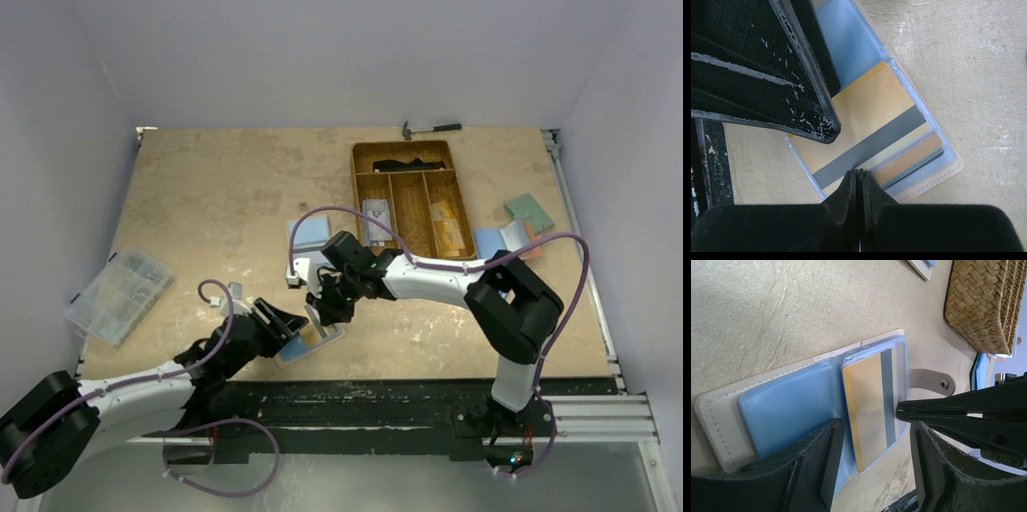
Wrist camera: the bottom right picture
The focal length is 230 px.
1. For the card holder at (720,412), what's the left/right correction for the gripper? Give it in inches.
left 2.5
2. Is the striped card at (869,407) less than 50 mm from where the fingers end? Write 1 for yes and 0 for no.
1
